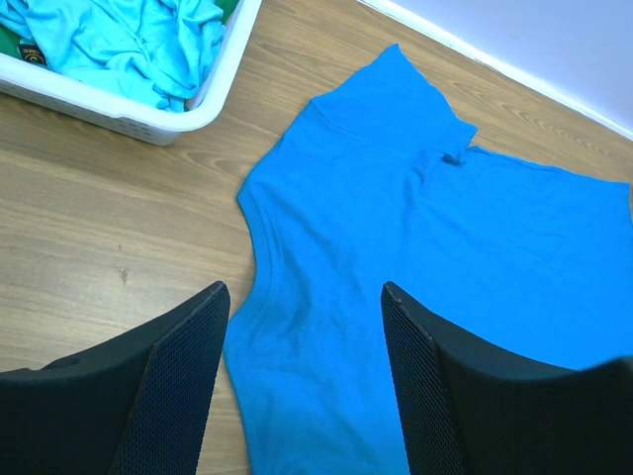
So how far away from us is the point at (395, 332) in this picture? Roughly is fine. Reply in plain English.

12 centimetres, roughly.

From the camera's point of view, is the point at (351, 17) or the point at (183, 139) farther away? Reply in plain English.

The point at (351, 17) sits farther back.

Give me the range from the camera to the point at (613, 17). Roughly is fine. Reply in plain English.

54 centimetres or so.

